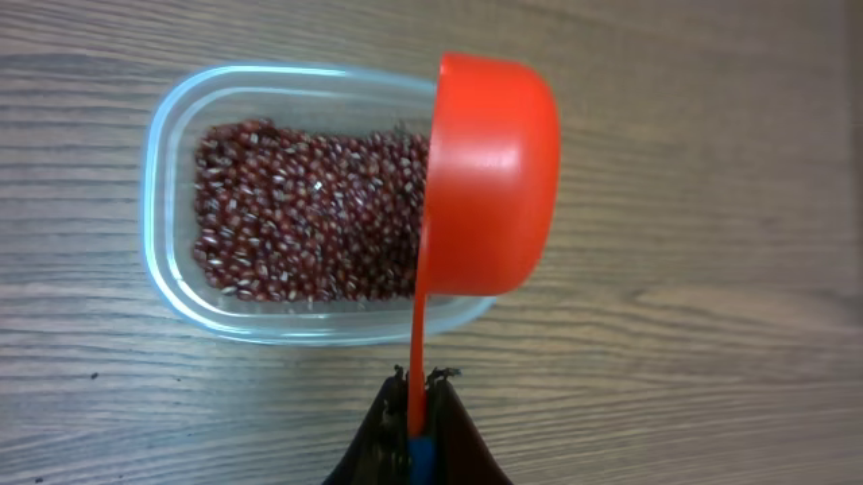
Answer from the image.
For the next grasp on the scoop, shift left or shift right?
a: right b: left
a

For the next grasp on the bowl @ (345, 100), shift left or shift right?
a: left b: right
a

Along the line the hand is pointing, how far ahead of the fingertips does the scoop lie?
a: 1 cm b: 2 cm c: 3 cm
c

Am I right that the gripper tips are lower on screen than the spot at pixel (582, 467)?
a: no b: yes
a

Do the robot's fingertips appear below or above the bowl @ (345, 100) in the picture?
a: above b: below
b

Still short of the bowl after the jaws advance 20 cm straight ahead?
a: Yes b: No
b

